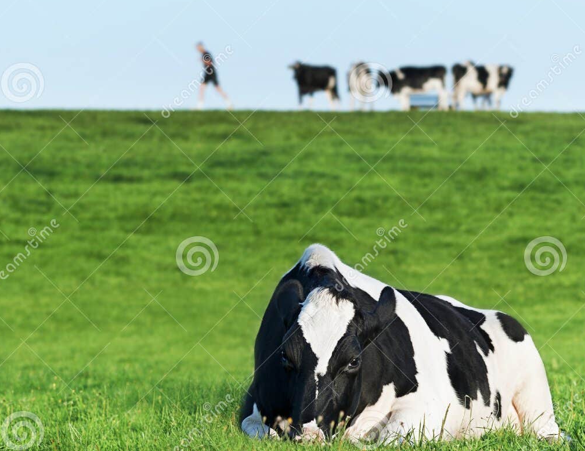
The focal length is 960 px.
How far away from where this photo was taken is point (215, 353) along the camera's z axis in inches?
805

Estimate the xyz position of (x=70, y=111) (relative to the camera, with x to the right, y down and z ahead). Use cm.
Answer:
(-1012, -518, 4329)

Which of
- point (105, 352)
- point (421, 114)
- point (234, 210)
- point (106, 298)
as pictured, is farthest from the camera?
point (421, 114)

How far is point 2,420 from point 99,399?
1865 mm

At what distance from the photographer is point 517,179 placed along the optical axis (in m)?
33.8

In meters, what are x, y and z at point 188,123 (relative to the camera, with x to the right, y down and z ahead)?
(-4.34, -4.26, 39.66)

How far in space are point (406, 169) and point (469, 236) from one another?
17.4 ft

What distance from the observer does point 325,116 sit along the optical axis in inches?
1653

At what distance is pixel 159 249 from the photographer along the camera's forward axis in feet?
93.1

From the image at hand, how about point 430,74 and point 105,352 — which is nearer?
point 105,352

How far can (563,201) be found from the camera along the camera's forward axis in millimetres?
32387

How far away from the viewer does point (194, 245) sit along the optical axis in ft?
98.5

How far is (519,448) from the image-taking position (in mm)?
6848

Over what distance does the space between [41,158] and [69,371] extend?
19.2 m

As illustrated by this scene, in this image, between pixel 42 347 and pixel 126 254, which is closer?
pixel 42 347

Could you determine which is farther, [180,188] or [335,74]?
[335,74]

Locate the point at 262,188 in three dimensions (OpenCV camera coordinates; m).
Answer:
(-1.02, -1.27, 32.62)

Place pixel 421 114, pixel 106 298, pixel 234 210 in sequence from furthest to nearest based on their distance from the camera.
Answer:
1. pixel 421 114
2. pixel 234 210
3. pixel 106 298

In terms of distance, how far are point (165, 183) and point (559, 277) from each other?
45.0 feet

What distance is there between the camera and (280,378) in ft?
22.6

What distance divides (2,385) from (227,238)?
14.2 meters

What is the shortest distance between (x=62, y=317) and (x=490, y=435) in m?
18.4

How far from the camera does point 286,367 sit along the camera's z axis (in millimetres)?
6608
